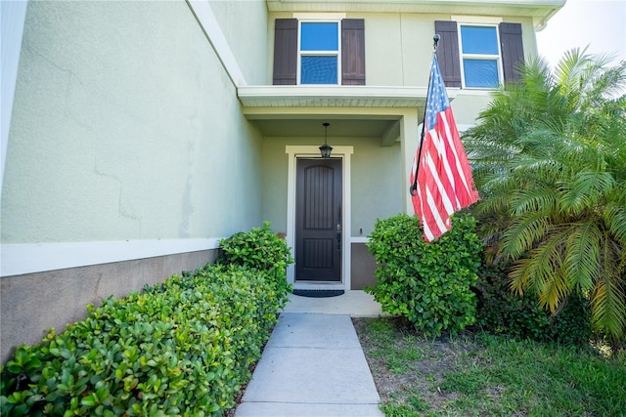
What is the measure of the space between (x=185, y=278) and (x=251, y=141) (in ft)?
10.1

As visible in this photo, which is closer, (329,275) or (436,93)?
(436,93)

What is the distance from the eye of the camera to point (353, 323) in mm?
3770

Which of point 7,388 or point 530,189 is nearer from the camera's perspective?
point 7,388

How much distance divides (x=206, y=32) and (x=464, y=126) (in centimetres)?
489

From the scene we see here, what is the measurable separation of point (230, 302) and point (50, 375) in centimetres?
115

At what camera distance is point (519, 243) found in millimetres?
3010

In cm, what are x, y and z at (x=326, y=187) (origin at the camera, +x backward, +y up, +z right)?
(-578, 43, 27)

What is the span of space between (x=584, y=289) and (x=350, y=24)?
591 centimetres

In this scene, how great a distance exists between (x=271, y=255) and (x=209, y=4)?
9.41 ft

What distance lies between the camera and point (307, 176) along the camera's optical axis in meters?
5.82

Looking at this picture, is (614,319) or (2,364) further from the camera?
(614,319)

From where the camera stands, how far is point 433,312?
3246 millimetres

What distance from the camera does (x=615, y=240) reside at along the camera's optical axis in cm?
290

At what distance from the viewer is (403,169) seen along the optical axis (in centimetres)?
438

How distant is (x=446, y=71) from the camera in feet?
19.3

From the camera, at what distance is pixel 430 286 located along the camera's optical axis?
3.26 m

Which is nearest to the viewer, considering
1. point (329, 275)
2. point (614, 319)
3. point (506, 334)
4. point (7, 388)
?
point (7, 388)

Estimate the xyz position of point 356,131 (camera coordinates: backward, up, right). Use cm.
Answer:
(-538, 144, 81)

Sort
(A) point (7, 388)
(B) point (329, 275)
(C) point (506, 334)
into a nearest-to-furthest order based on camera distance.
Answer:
1. (A) point (7, 388)
2. (C) point (506, 334)
3. (B) point (329, 275)

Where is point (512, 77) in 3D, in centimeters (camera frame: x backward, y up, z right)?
(-592, 270, 410)

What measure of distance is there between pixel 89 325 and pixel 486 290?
150 inches

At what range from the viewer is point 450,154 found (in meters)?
3.00
